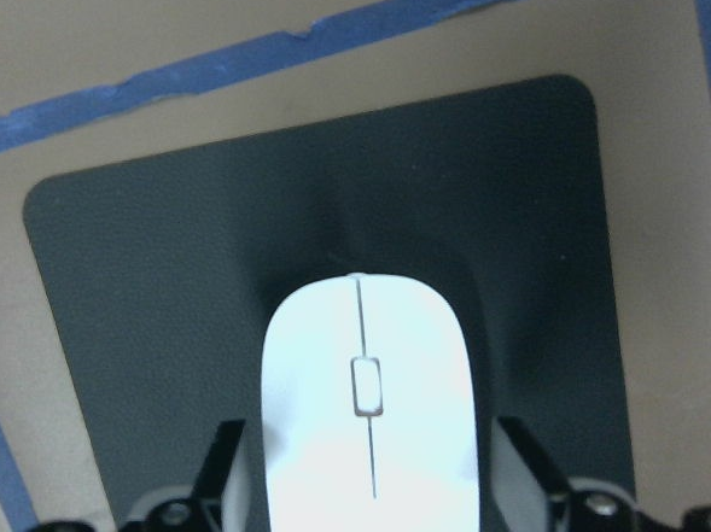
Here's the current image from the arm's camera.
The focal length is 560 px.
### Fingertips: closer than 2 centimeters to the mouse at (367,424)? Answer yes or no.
yes

